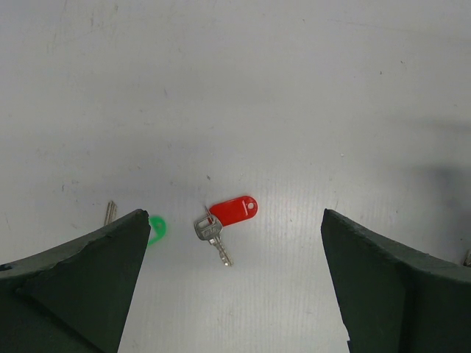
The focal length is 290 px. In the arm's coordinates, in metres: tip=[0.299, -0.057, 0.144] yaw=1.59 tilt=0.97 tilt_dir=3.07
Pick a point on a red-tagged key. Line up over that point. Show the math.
Red-tagged key: pixel (234, 209)
Going straight down, the gripper lands at: (220, 209)
Error right in the picture ≈ 0.014 m
Error up in the picture ≈ 0.000 m
Picture right, in the arm's axes = (cos(yaw), sin(yaw)) = (cos(1.59), sin(1.59)) = (-0.019, 1.000)
Picture up, in the arm's axes = (-sin(yaw), cos(yaw)) = (-1.000, -0.019)
Move = error right * picture right + error up * picture up = 0.014 * (-0.019, 1.000) + 0.000 * (-1.000, -0.019) = (0.000, 0.014) m
Goal = tip + move = (0.299, -0.057) + (0.000, 0.014) = (0.299, -0.043) m
Distance to move = sqrt(0.000^2 + 0.014^2) = 0.014 m
Lined up before moving (within 0.02 m)? 0.014 < 0.02, so yes
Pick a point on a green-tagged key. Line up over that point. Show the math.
Green-tagged key: pixel (157, 228)
Going straight down, the gripper lands at: (220, 209)
Error right in the picture ≈ -0.057 m
Error up in the picture ≈ -0.018 m
Picture right, in the arm's axes = (cos(yaw), sin(yaw)) = (cos(1.59), sin(1.59)) = (-0.019, 1.000)
Picture up, in the arm's axes = (-sin(yaw), cos(yaw)) = (-1.000, -0.019)
Move = error right * picture right + error up * picture up = -0.057 * (-0.019, 1.000) + (-0.018) * (-1.000, -0.019) = (0.019, -0.057) m
Goal = tip + move = (0.299, -0.057) + (0.019, -0.057) = (0.318, -0.114) m
Distance to move = sqrt(0.019^2 + (-0.057)^2) = 0.060 m
Lined up before moving (within 0.02 m)? 0.060 >= 0.02, so no
